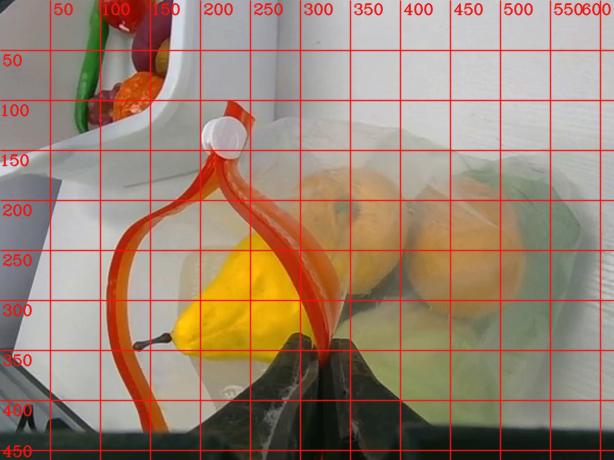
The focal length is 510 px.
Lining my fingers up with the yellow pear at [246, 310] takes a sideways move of 3.8 cm to the left.
